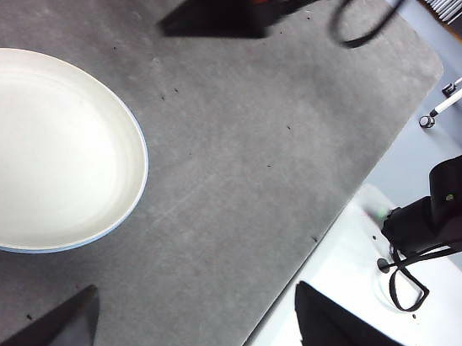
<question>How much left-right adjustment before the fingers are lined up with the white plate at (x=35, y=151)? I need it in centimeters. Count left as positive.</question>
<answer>14.7</answer>
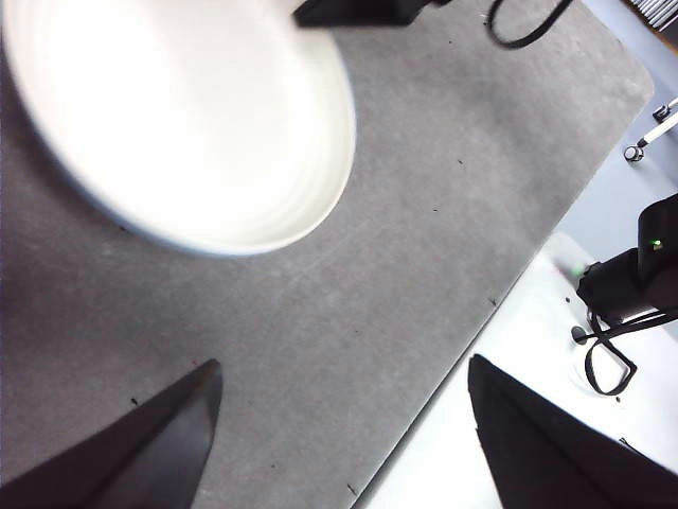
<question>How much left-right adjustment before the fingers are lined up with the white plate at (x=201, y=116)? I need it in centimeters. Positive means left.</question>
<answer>8.9</answer>
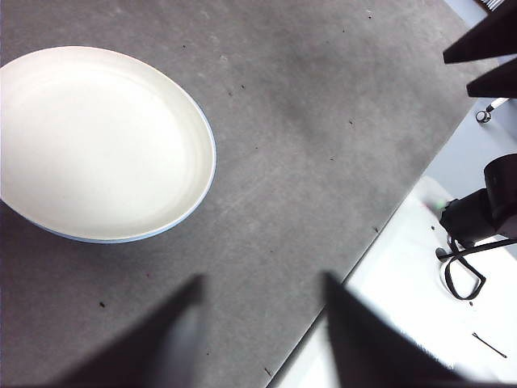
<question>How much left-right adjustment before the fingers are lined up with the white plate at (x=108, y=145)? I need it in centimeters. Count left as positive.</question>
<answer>13.9</answer>
